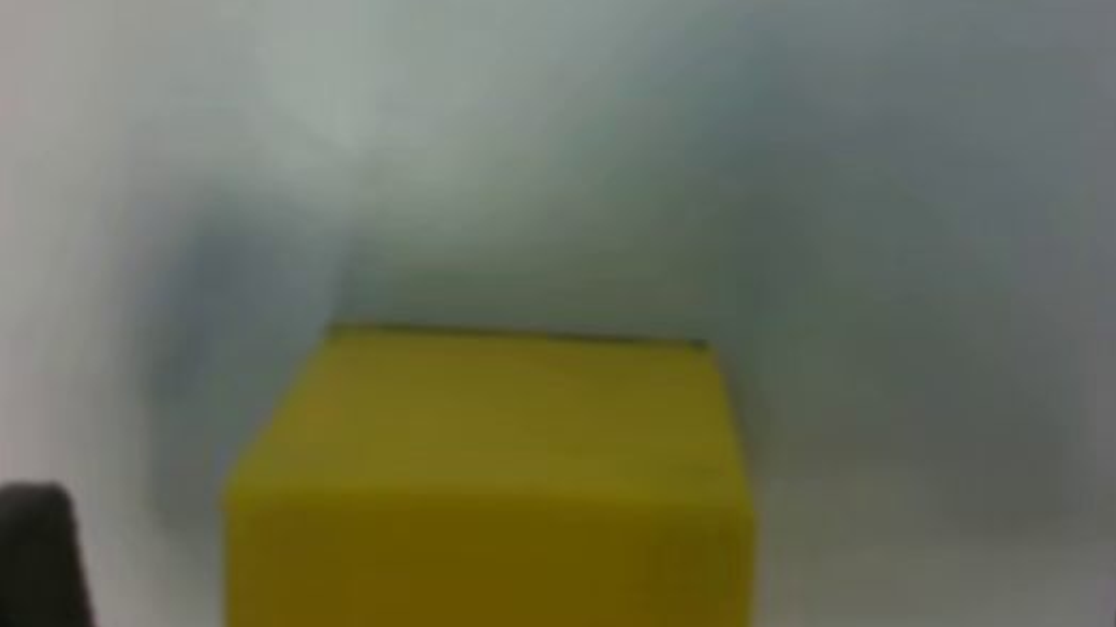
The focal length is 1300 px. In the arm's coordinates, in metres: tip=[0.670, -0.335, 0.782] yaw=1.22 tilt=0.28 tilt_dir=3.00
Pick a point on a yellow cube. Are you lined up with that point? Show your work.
Yellow cube: at (488, 512)
Spot straight below the gripper: (578, 529)
Offset right in the picture ≈ -0.006 m
Offset up in the picture ≈ 0.012 m
Picture right, in the arm's axes = (cos(yaw), sin(yaw)) = (cos(1.22), sin(1.22)) = (0.344, 0.939)
Picture up, in the arm's axes = (-sin(yaw), cos(yaw)) = (-0.939, 0.344)
Move = offset right × picture right + offset up × picture up = -0.006 × (0.344, 0.939) + 0.012 × (-0.939, 0.344) = (-0.013, -0.002) m
Target = tip + move = (0.670, -0.335) + (-0.013, -0.002) = (0.657, -0.337) m
Length of the move = √((-0.013)² + (-0.002)²) = 0.013 m
Lined up (within 0.02 m)? 0.013 < 0.02, so yes
